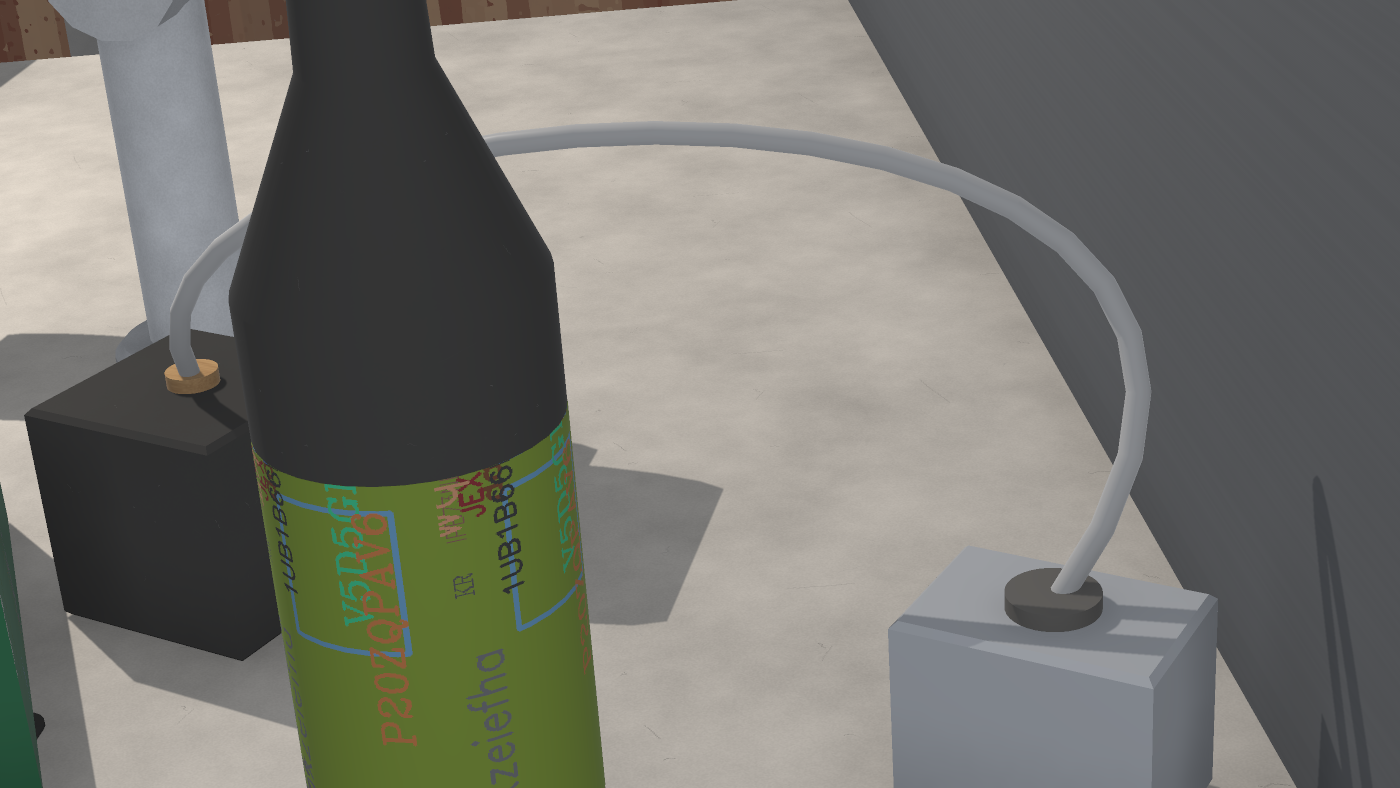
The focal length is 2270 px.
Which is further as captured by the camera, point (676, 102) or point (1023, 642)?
point (676, 102)

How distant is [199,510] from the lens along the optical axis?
2.365 ft

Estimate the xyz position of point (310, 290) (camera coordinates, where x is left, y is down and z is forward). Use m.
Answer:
(0.086, -0.023, 0.499)

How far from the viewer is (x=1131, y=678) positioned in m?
0.583

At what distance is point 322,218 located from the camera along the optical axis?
498mm

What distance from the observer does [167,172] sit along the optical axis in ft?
2.842

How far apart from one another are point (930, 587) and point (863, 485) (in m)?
0.200

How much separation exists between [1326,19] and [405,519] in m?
0.254

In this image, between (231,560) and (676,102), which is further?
(676,102)

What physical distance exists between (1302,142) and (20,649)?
0.419 metres

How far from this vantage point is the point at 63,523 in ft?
2.490

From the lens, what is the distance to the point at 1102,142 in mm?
801

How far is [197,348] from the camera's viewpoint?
78.5 centimetres

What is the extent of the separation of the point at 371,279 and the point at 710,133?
164 mm

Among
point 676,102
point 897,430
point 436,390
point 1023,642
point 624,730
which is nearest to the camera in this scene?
point 436,390

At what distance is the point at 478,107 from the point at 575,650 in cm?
78.1

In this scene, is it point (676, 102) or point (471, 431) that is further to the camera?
point (676, 102)

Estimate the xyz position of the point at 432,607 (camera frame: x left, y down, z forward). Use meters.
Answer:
(0.062, 0.049, 0.525)

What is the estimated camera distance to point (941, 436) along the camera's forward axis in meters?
0.863

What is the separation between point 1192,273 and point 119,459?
345mm

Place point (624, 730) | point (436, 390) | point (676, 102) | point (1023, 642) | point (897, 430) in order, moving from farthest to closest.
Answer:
point (676, 102), point (897, 430), point (624, 730), point (1023, 642), point (436, 390)

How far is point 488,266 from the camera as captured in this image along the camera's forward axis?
0.507 m

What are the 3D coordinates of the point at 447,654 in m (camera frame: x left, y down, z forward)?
(0.059, 0.061, 0.530)
